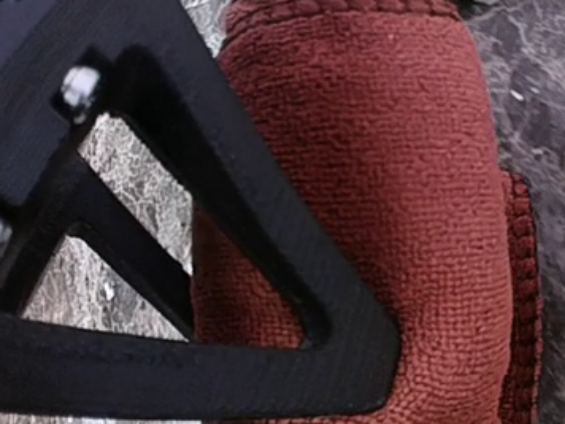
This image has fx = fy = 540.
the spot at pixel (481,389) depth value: 8.7 cm
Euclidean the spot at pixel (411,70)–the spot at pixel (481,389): 5.7 cm
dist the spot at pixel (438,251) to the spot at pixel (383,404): 2.6 cm
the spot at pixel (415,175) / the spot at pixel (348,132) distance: 1.3 cm
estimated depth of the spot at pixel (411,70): 9.0 cm
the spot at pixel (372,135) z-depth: 8.8 cm
